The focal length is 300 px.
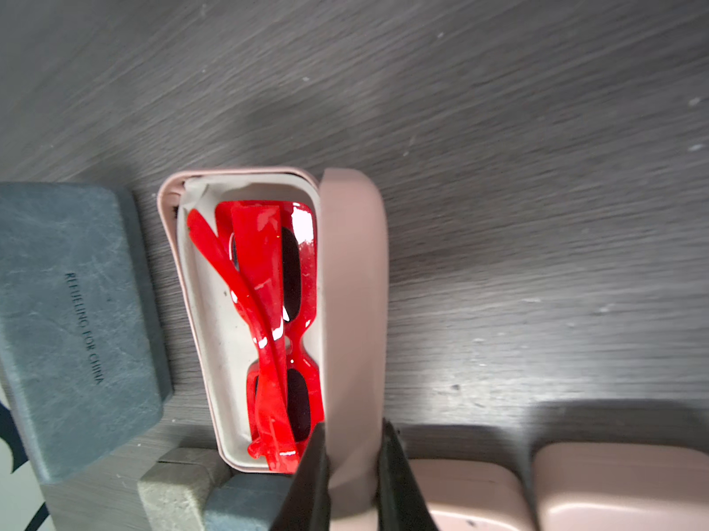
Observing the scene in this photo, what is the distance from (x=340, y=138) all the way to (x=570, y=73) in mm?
96

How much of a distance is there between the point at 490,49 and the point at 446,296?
0.097 meters

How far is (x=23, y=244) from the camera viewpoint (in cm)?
15.4

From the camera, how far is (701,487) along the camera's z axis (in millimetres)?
103

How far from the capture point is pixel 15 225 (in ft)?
0.497

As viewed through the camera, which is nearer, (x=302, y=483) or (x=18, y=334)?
(x=302, y=483)

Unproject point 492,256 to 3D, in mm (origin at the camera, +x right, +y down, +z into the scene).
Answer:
(61, -4, 130)

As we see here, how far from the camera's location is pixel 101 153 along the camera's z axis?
0.736 feet

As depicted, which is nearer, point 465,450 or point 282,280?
point 282,280

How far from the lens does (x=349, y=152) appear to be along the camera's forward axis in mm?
148

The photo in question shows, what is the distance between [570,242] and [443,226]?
0.164 ft

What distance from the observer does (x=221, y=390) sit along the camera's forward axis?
0.490 ft

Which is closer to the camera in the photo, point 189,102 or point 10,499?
point 189,102

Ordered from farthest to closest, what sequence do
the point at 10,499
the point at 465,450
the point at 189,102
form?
the point at 10,499, the point at 189,102, the point at 465,450

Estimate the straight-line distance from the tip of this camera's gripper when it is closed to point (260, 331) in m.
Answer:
0.053

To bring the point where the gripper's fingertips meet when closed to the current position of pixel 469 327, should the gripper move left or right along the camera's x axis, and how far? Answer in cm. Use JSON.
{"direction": "right", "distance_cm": 5.1}

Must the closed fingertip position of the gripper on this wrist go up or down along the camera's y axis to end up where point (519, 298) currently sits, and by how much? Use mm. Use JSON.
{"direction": "up", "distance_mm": 38}

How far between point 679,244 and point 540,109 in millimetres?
67

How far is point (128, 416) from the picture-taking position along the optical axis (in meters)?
0.198

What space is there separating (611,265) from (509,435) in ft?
0.283

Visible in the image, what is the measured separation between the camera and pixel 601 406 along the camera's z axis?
0.124m

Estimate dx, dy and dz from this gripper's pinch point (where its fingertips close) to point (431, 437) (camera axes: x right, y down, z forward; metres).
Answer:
(0.039, 0.037, 0.066)

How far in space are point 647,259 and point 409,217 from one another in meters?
0.092

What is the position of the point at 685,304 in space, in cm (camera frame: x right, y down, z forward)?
(12.2, 1.3, 10.6)

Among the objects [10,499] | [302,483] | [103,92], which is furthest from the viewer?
[10,499]

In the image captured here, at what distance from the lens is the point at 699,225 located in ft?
0.329

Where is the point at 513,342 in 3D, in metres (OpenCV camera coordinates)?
(0.073, 0.033, 0.133)
